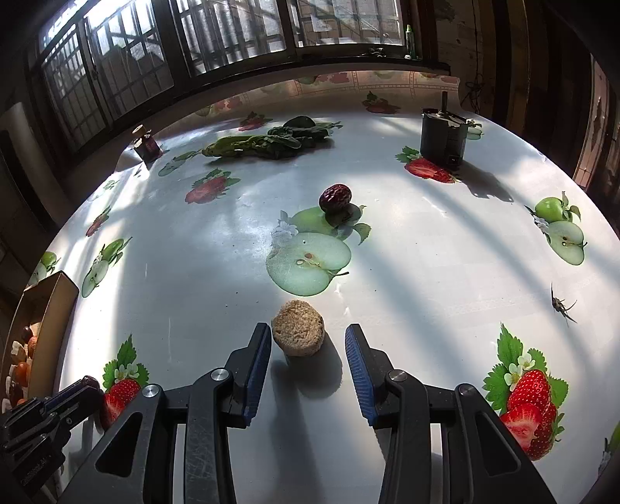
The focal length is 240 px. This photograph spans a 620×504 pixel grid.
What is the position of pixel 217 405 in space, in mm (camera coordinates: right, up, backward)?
(-28, -43, -62)

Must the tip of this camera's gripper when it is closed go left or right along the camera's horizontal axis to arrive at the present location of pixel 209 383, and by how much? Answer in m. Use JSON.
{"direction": "left", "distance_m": 0.034}

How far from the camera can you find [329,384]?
0.369 feet

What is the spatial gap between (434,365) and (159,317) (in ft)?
0.617

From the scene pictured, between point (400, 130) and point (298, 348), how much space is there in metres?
0.355

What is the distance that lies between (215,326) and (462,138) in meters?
0.306

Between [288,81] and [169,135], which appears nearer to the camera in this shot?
[288,81]

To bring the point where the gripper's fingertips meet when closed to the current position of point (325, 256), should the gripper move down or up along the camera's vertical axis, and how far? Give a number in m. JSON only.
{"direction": "up", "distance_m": 0.045}

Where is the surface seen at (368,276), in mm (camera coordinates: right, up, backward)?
(40, -6, -151)

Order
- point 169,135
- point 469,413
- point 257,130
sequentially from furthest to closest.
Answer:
point 169,135, point 257,130, point 469,413

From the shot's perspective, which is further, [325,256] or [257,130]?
[257,130]

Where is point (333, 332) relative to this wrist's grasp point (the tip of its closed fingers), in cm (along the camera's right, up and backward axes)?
(1.4, 0.0, -0.2)

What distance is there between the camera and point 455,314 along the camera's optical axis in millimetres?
122

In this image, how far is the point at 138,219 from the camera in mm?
262

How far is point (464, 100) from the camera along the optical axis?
80.6 cm

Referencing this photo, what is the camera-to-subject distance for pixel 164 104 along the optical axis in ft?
2.875

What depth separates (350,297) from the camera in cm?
14.4

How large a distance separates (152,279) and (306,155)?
228 mm

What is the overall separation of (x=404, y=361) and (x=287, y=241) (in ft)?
0.391

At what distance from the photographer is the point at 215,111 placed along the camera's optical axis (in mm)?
452

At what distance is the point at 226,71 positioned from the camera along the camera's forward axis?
872mm

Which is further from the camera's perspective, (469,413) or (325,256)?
(325,256)

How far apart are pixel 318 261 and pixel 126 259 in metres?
0.214

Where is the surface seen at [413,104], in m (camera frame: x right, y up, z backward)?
(0.227, 0.346, -0.378)

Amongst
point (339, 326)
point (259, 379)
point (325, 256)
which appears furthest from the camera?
point (325, 256)

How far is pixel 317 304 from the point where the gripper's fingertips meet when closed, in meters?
0.021

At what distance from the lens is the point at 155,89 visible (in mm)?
939
